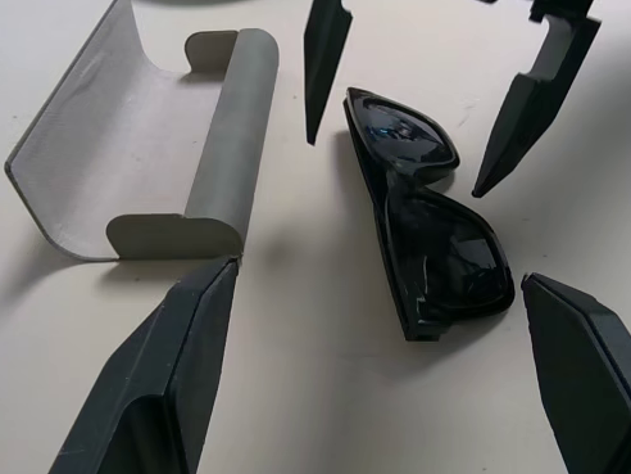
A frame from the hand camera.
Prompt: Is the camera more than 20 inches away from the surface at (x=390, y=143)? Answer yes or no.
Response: no

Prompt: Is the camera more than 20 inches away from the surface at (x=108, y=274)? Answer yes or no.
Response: no

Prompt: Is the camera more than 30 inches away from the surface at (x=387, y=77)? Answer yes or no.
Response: no

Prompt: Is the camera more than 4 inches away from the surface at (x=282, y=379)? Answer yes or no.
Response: yes

